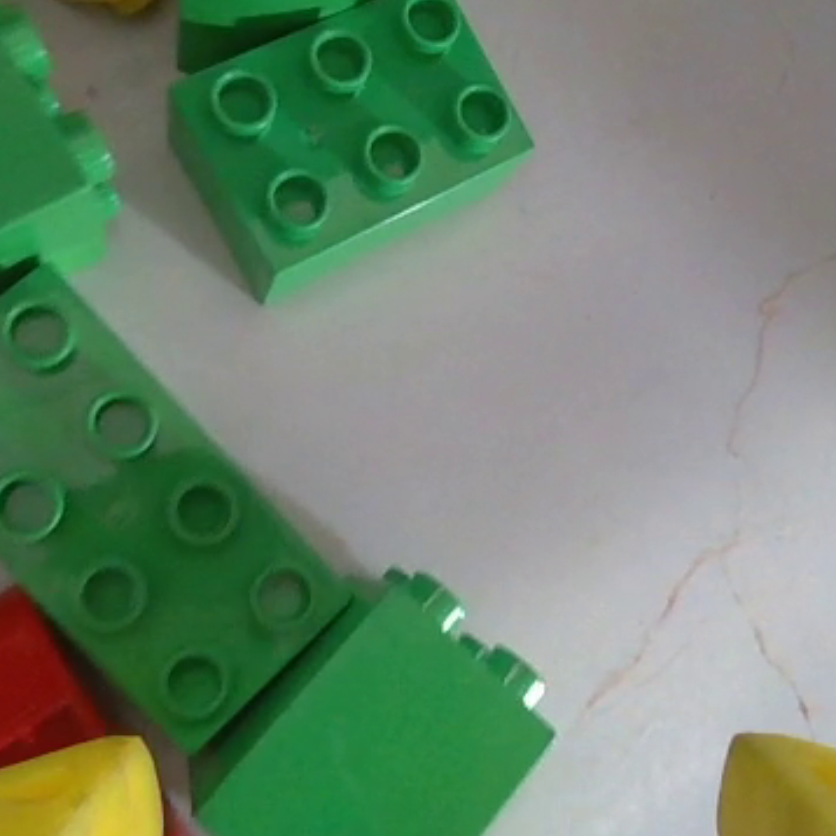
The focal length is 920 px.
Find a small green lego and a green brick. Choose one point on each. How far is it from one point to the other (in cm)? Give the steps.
Small green lego: pixel (358, 781), depth ≈ 11.7 cm
Green brick: pixel (31, 419), depth ≈ 12.0 cm
Difference across the image ≈ 6.3 cm
Depth difference = 12.0 - 11.7 = 0.3 cm
Distance = sqrt(difference across the image^2 + depth difference^2) = sqrt(6.3^2 + 0.3^2) = 6.3 cm
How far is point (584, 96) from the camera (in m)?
0.17
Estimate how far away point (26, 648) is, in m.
0.12
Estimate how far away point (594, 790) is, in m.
0.16
